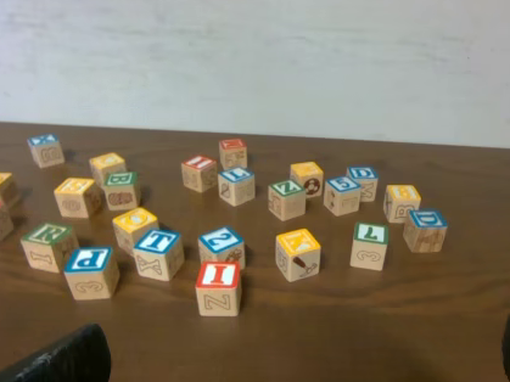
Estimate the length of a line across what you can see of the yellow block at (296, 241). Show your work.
Physical span ≈ 2.7 cm
Edge pixels: (283, 245), (314, 238)
Span in the image = √((314 − 283)² + (245 − 238)²) = 32 px
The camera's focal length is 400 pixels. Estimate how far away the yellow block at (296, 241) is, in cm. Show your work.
Distance = focal length × physical span / span in the image = 400 × 2.7 / 32 = 33.8 cm
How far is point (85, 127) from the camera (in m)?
0.60
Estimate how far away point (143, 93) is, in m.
0.58
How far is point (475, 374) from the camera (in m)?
0.27
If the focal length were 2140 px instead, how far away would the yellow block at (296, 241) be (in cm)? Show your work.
Distance = focal length × physical span / span in the image = 2140 × 2.7 / 32 = 180.6 cm
